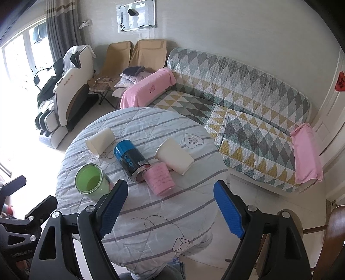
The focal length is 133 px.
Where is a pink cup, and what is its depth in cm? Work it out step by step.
Pixel: (159, 178)
Opposite edges: (151, 166), (166, 194)
Apparent size = √((166 - 151)² + (194 - 166)²) = 32 px
Real size ≈ 7.4 cm
Distance = focal length · real size / apparent size = 133 · 7.4 / 32 = 30.8 cm
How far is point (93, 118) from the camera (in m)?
1.624
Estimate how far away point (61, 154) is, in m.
1.241
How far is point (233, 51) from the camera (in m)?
0.946
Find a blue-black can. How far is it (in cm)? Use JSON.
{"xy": [131, 159], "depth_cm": 32.3}
